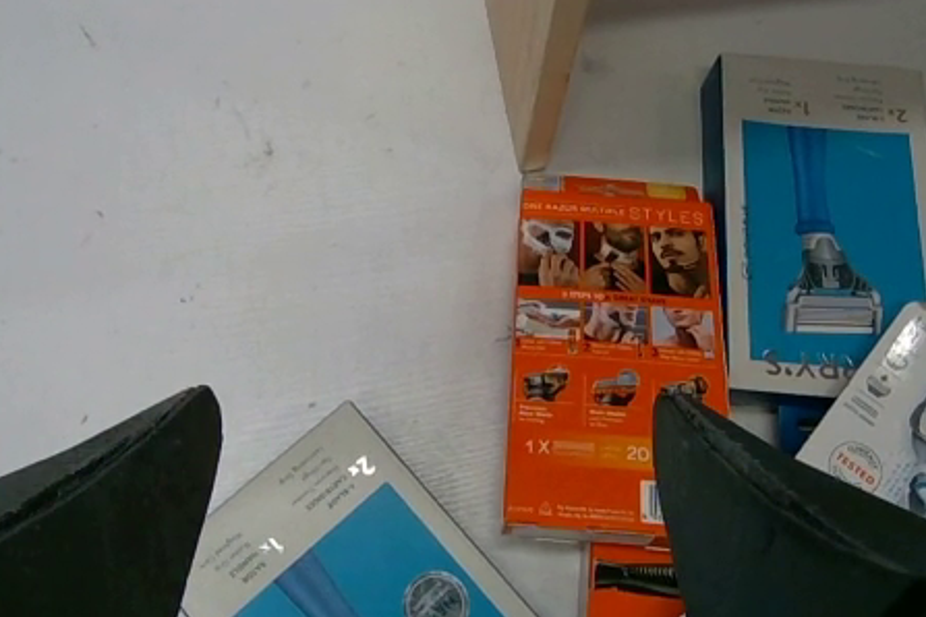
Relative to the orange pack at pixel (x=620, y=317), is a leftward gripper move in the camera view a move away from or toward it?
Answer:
Away from.
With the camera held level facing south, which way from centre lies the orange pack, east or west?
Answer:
West.
